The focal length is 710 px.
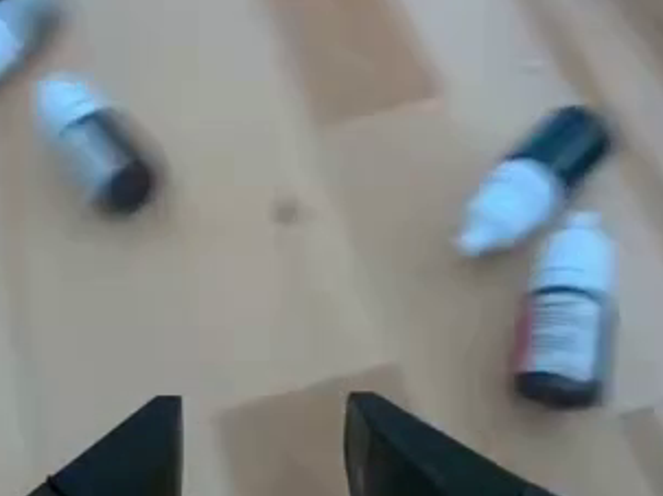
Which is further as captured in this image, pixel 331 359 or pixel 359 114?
pixel 359 114

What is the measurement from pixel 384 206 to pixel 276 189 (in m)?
0.029

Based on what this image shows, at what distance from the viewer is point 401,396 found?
0.564ft

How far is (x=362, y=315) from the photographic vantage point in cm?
18.2

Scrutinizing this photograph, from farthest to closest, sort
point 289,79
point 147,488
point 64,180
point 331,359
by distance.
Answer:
point 289,79
point 64,180
point 331,359
point 147,488

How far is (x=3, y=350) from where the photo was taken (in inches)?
6.64

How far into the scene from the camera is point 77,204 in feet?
0.629

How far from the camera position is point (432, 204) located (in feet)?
0.655

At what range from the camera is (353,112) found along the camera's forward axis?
21.3cm

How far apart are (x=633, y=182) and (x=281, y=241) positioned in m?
0.095

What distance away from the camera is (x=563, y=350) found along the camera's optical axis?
6.36 inches

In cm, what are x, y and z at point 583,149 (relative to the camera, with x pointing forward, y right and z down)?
(19.1, 6.1, -2.4)

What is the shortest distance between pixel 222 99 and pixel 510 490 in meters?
0.162

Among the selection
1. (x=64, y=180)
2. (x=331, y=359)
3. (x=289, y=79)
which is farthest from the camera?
(x=289, y=79)

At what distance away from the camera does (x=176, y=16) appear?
22.8cm

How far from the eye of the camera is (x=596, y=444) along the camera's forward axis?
17.0 cm

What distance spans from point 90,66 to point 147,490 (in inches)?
6.96

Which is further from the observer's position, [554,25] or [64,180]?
[554,25]

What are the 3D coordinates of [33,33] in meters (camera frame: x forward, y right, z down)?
(0.222, -0.096, -0.070)

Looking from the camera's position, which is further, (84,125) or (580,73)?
(580,73)

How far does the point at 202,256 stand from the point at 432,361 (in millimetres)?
64

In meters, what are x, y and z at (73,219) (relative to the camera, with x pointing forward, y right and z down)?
(0.189, -0.071, -0.008)

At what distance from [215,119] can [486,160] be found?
7.7 centimetres
